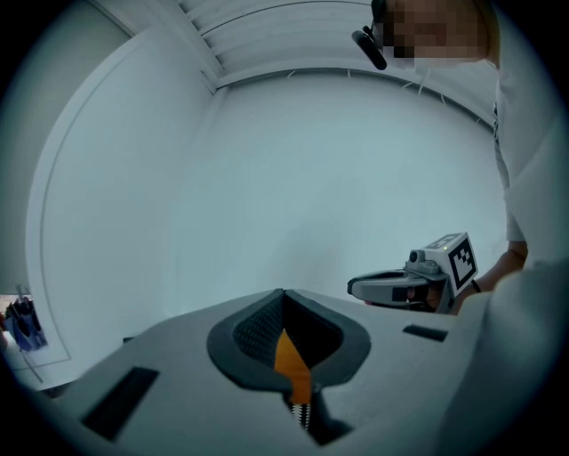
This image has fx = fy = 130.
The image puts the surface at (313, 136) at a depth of 82.9 cm.
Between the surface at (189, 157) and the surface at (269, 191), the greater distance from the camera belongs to the surface at (189, 157).
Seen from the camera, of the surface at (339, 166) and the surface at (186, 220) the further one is the surface at (186, 220).
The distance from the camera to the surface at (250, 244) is 81.6 cm.
